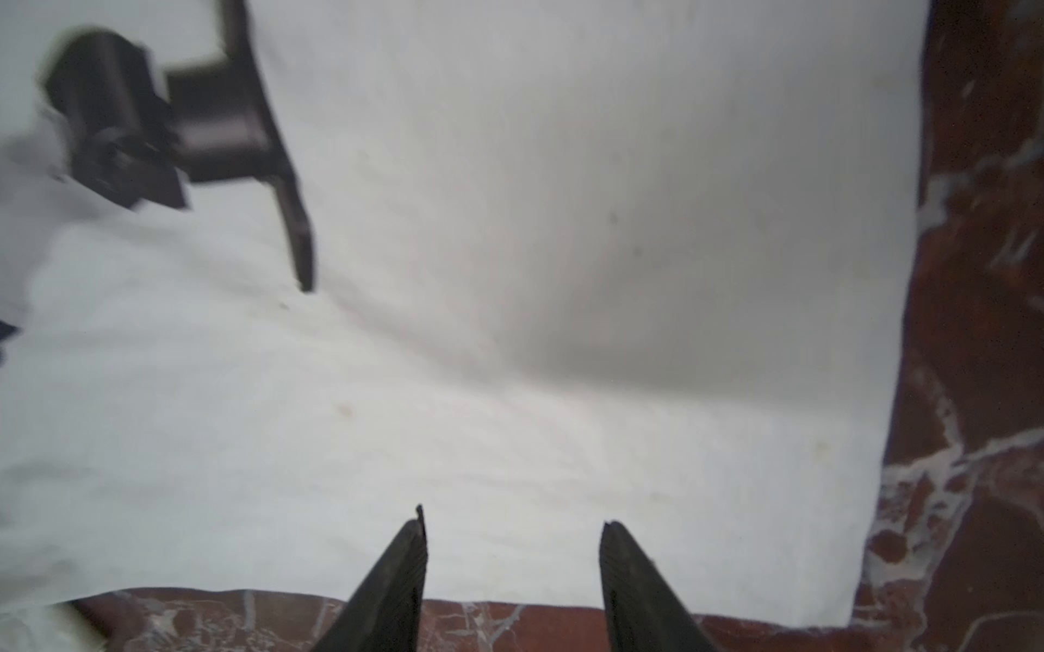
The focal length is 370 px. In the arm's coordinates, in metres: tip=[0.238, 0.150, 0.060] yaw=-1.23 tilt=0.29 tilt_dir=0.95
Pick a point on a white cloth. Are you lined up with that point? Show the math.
White cloth: at (610, 191)
Spot straight below the gripper: (527, 430)
Gap right in the picture ≈ 0.027 m
Gap up in the picture ≈ 0.085 m
Picture right, in the arm's axes = (cos(yaw), sin(yaw)) = (cos(-1.23), sin(-1.23)) = (0.334, -0.942)
Picture up, in the arm's axes = (-sin(yaw), cos(yaw)) = (0.942, 0.334)
Move = gap right × picture right + gap up × picture up = 0.027 × (0.334, -0.942) + 0.085 × (0.942, 0.334) = (0.089, 0.003) m
Target = tip + move = (0.238, 0.150) + (0.089, 0.003) = (0.327, 0.153) m
Length of the move = √(0.089² + 0.003²) = 0.089 m
Lined up (within 0.02 m)? 0.089 ≥ 0.02, so no
